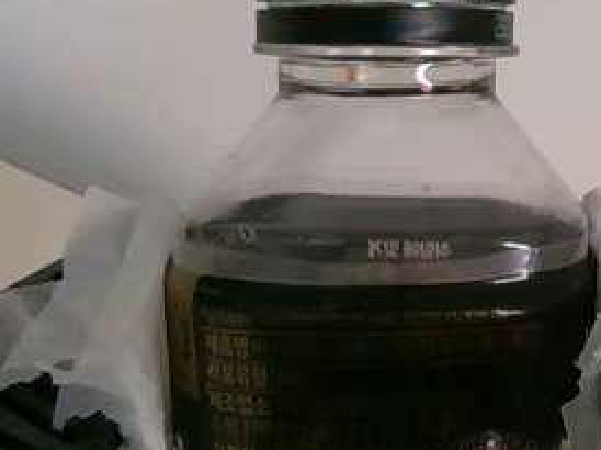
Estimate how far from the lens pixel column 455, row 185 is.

About 10.1 centimeters

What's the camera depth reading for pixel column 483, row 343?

About 9.4 centimeters

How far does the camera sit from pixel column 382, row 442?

About 9.6 centimeters

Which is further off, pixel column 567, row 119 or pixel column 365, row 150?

Pixel column 567, row 119

